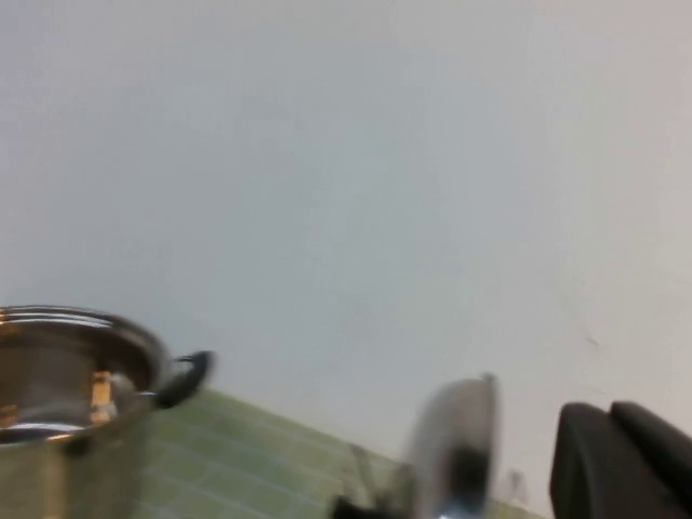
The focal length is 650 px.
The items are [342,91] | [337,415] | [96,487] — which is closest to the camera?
[96,487]

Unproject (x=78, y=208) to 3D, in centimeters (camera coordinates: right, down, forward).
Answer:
(-29.6, -7.3, 73.6)

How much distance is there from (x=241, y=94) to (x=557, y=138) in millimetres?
292

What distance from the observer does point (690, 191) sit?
0.518 m

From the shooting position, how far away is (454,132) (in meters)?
0.565

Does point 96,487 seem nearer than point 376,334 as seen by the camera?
Yes

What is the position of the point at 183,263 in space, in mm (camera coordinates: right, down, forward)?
(-173, -11, 708)

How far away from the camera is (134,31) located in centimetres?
64.8

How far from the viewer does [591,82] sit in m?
0.512

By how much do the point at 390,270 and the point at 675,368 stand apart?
0.259 meters

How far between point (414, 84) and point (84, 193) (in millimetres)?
389

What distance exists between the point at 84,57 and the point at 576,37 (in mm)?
476

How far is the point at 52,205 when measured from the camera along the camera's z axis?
748mm

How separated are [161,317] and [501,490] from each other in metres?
0.407

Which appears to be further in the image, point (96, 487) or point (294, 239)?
point (294, 239)

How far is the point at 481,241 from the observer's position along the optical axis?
58.8 cm

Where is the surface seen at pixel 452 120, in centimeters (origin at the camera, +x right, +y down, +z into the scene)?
(9.3, -13.1, 56.1)

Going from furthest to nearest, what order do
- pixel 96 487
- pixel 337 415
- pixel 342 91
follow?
1. pixel 337 415
2. pixel 342 91
3. pixel 96 487

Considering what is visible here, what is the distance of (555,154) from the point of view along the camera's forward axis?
0.541 meters

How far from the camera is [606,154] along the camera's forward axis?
529 millimetres

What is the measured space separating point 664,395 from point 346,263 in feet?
1.005

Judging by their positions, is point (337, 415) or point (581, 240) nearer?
point (581, 240)

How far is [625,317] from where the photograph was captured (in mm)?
567
